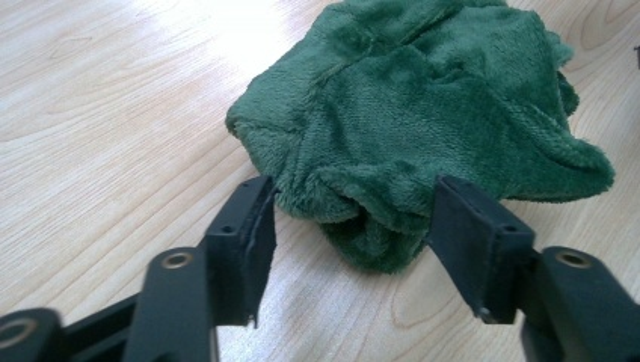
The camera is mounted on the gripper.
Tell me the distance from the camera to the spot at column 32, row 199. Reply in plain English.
The range from the camera to the spot at column 32, row 199 is 17.3cm.
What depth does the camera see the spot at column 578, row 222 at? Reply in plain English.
In camera coordinates, the spot at column 578, row 222 has a depth of 15.7cm.
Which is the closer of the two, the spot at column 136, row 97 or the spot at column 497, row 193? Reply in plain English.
Comparing the spot at column 136, row 97 with the spot at column 497, row 193, the nearer to the camera is the spot at column 497, row 193.
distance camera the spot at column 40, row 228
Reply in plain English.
The picture puts the spot at column 40, row 228 at a depth of 16.5cm.
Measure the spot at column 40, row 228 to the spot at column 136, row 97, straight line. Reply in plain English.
The actual distance between the spot at column 40, row 228 and the spot at column 136, row 97 is close to 9.3cm.
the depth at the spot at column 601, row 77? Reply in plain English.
From the lens, the spot at column 601, row 77 is about 20.5cm away.
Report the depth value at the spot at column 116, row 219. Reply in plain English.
The picture puts the spot at column 116, row 219 at a depth of 16.6cm.
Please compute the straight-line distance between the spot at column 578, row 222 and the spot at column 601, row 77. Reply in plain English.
The distance separating the spot at column 578, row 222 and the spot at column 601, row 77 is roughly 11.1cm.
